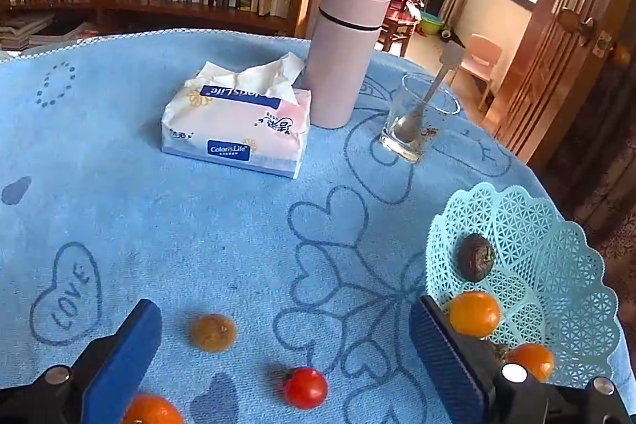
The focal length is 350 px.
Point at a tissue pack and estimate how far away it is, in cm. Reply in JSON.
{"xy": [237, 128], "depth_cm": 29.0}
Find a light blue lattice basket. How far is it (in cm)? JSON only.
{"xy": [556, 262], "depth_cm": 26.8}
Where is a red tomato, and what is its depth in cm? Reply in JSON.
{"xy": [304, 387], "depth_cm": 18.5}
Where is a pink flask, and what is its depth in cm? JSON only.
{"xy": [346, 51], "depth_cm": 31.2}
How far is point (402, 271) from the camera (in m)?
0.275
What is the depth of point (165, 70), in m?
0.384
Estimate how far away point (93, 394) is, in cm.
6.5
